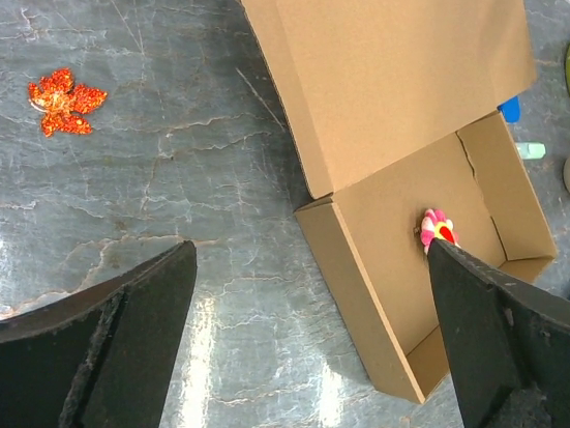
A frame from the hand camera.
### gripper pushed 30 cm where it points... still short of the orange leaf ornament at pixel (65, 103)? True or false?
False.

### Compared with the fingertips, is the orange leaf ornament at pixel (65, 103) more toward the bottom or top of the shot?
Top.

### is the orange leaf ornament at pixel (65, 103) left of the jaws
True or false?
True.

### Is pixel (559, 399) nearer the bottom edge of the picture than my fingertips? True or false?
True.

